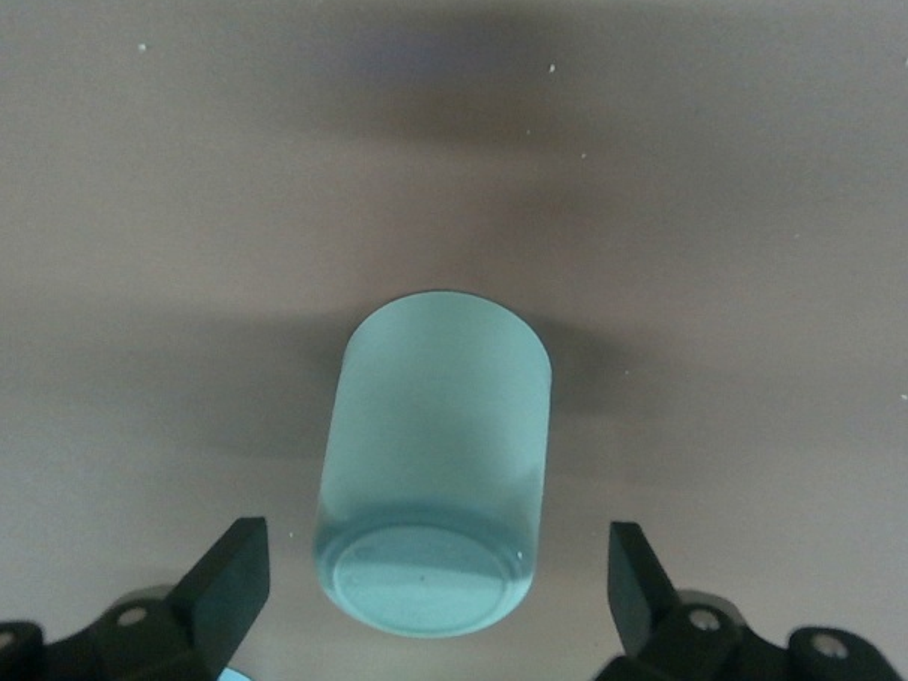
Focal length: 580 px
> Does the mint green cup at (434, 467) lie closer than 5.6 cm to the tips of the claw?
Yes.
